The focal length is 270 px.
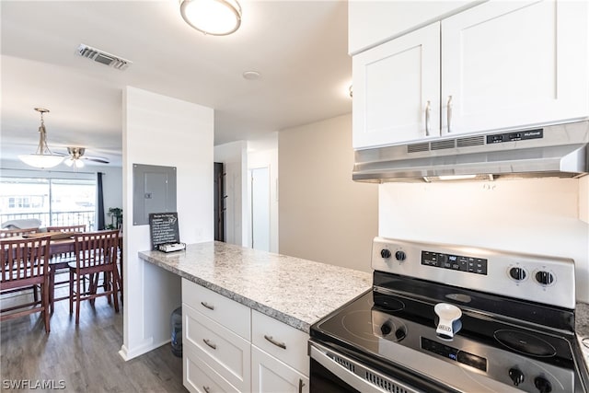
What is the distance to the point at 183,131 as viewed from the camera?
2.70m

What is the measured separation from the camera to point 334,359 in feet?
3.01

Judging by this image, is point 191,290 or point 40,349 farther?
point 40,349

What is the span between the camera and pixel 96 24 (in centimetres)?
148

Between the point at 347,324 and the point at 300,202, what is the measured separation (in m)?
2.77

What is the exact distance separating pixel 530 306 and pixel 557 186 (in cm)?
48

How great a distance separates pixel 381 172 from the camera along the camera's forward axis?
116 centimetres

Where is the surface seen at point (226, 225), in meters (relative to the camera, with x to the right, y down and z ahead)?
(-1.31, 0.55, 5.18)

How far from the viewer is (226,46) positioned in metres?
1.70

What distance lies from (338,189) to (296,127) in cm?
111

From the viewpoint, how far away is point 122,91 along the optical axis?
93.9 inches

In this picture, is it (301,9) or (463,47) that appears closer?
(463,47)

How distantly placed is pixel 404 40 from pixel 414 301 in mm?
1163

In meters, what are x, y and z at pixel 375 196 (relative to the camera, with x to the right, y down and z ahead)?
(0.90, 0.00, 2.99)

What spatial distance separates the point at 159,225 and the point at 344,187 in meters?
2.05

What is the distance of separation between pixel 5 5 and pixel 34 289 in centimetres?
332

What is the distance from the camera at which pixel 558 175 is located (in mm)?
948

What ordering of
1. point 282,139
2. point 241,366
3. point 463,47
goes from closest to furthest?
point 463,47 < point 241,366 < point 282,139

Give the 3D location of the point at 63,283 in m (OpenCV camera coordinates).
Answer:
(-3.18, 1.19, 3.68)

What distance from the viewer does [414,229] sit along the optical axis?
138 centimetres

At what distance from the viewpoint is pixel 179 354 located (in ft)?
7.52

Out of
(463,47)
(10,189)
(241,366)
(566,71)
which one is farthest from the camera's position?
(10,189)

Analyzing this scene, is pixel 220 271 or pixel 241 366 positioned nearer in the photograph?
pixel 241 366
